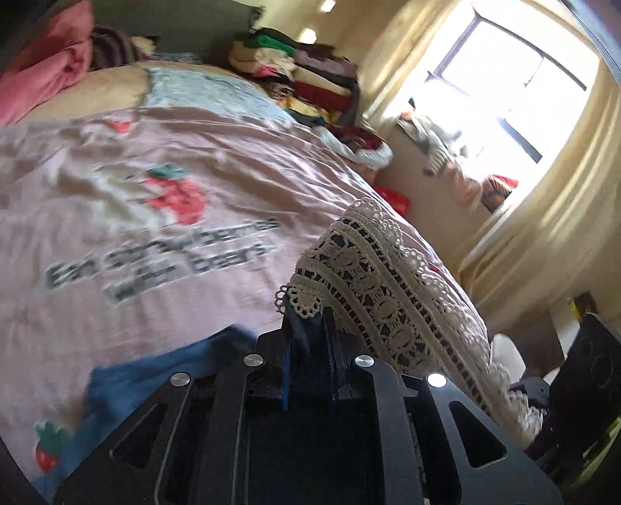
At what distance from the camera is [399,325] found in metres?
0.104

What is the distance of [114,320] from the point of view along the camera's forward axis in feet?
0.411

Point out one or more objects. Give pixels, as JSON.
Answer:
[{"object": "bright window", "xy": [523, 97]}, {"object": "pink blanket", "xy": [46, 70]}, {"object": "lace hem", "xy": [380, 280]}]

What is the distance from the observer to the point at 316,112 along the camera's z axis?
1.532m

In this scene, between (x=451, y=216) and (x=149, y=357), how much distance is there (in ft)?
5.595

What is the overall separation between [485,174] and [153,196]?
1822 mm

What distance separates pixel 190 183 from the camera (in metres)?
0.263

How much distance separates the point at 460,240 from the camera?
1.379 m

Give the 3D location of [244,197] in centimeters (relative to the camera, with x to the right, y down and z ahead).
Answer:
(-8.4, -7.6, 30.2)

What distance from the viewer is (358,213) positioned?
118mm

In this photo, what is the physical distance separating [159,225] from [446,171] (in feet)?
5.527

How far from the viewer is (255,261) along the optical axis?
0.782 ft

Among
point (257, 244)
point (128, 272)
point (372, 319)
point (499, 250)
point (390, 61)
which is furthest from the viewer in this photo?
point (390, 61)

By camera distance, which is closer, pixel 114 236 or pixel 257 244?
pixel 114 236

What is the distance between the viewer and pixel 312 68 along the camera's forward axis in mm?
1330

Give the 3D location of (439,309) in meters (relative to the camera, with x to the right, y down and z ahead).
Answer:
(0.062, 0.026, 0.099)

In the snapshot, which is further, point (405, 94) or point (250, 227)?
point (405, 94)

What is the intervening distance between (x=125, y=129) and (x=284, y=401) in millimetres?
459
